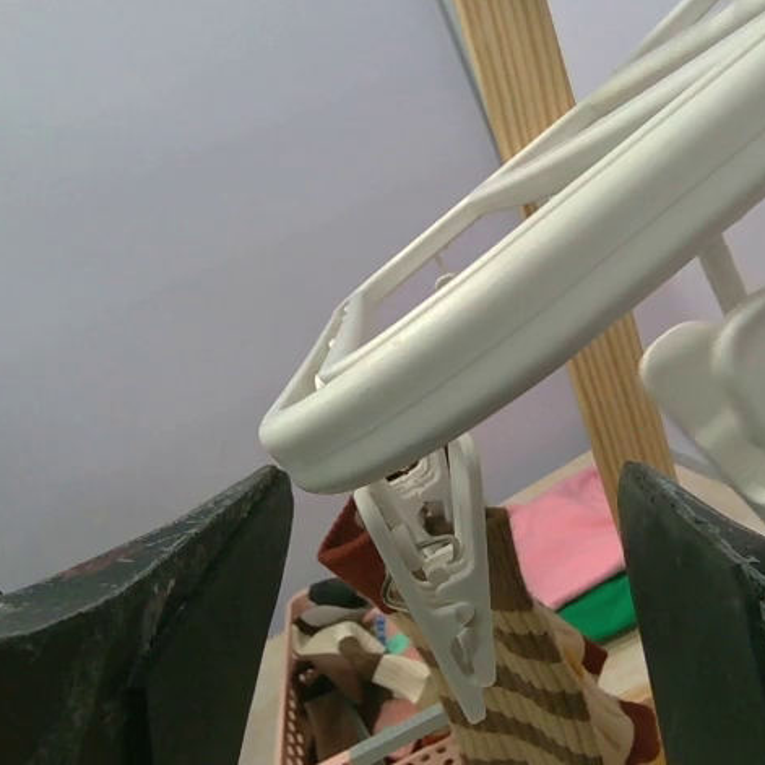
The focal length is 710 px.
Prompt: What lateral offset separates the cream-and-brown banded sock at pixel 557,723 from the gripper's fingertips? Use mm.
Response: Just about 30 millimetres right.

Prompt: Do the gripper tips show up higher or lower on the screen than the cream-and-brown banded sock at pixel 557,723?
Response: The gripper tips are higher in the picture.

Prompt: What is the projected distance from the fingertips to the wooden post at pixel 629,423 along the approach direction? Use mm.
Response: Roughly 188 millimetres ahead of the tips.

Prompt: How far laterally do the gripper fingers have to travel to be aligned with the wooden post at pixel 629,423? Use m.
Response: 0.103 metres right, approximately.

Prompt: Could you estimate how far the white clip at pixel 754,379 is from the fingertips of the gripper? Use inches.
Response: About 2.8 inches from the white clip at pixel 754,379.

